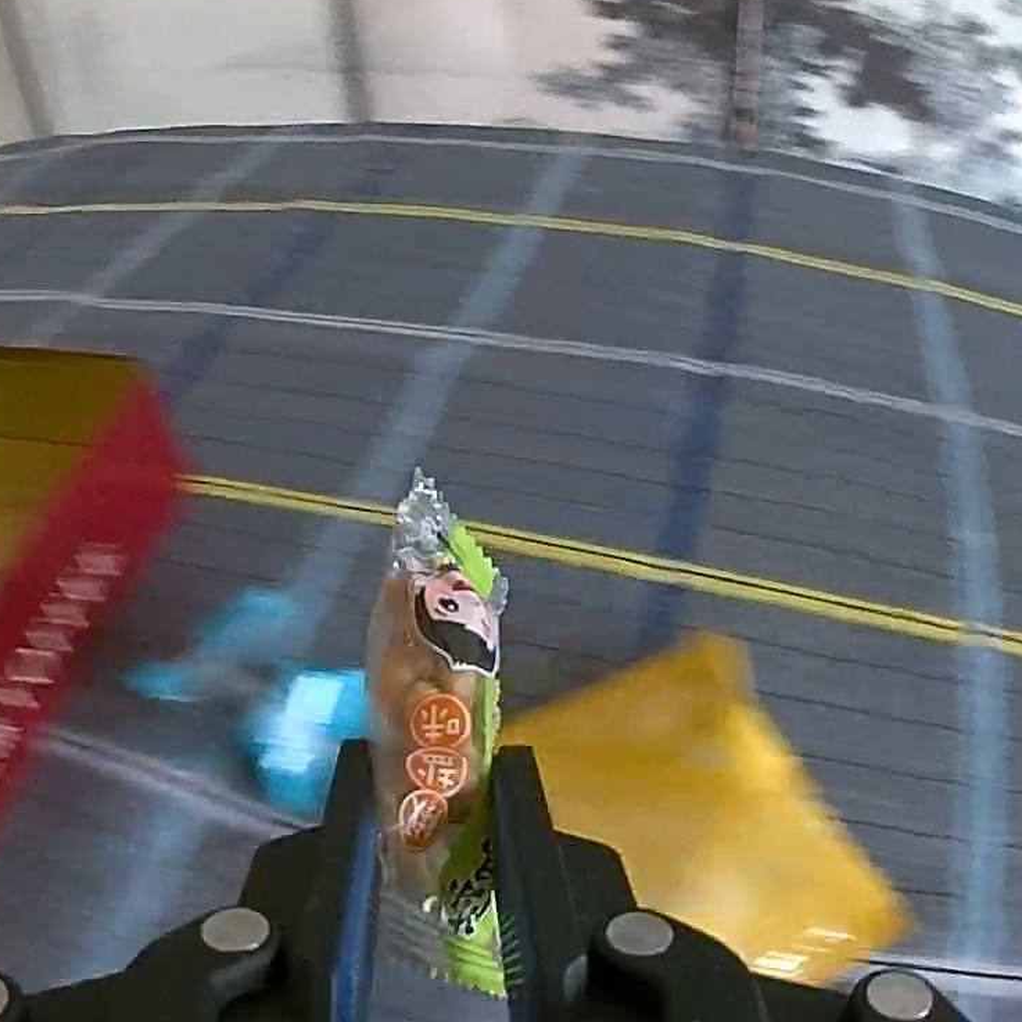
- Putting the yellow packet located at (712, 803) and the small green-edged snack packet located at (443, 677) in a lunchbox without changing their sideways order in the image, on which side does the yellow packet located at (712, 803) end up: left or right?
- right
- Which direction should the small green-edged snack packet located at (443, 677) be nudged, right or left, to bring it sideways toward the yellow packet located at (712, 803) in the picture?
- right
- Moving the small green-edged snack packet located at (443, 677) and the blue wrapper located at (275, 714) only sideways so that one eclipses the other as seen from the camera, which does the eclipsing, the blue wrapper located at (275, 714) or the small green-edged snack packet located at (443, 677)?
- the small green-edged snack packet
